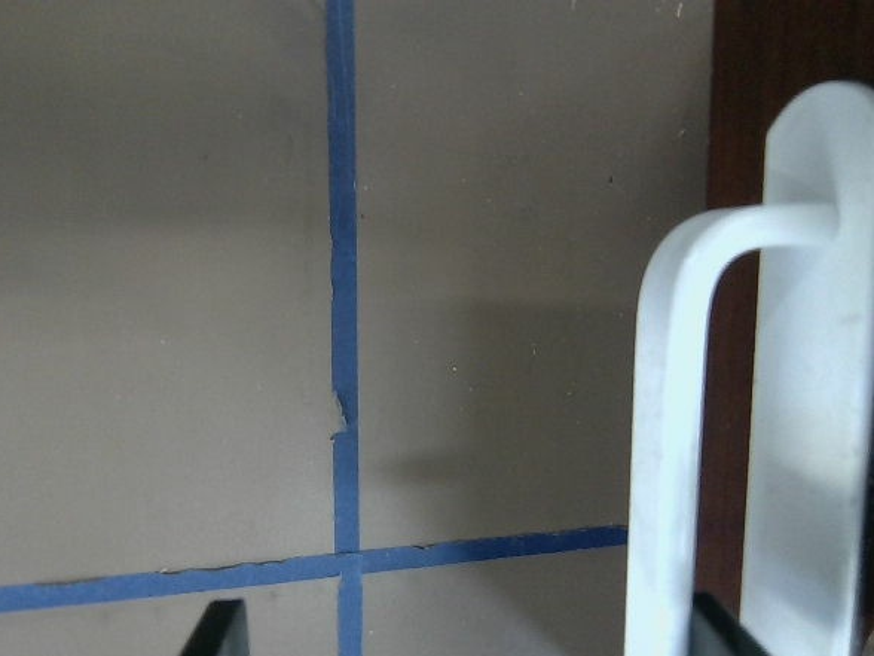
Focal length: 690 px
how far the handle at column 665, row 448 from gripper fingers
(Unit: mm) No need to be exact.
61
